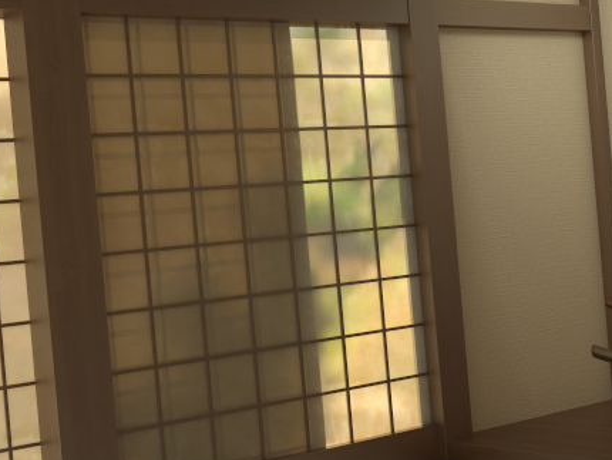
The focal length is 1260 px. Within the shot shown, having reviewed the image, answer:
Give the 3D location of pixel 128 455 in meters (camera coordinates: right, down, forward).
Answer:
(-0.74, 0.95, 5.34)

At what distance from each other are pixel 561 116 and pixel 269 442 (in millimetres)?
2564

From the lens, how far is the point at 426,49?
631 cm

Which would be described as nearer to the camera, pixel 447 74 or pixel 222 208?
pixel 222 208

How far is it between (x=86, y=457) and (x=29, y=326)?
59 centimetres

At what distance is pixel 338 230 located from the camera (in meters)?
6.05

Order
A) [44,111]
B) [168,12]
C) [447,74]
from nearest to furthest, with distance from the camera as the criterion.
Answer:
1. [44,111]
2. [168,12]
3. [447,74]

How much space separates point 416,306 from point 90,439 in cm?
191

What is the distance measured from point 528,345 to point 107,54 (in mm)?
2813

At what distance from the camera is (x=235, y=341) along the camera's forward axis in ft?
18.6

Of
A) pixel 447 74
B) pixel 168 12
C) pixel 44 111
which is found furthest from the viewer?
pixel 447 74

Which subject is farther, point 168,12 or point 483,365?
point 483,365

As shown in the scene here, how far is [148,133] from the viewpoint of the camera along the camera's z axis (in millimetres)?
5458

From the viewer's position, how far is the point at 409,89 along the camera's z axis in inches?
248

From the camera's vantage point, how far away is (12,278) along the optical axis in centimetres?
519

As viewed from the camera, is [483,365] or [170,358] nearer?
[170,358]

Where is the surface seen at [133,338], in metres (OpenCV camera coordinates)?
(-0.73, 0.46, 5.38)

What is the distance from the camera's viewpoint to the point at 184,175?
18.2ft

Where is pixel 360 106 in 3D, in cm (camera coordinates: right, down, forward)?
(27, -61, 616)

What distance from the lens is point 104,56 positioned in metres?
5.36

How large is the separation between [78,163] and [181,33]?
2.69 feet

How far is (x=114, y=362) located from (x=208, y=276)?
1.91 feet

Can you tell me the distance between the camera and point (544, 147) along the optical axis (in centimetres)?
689
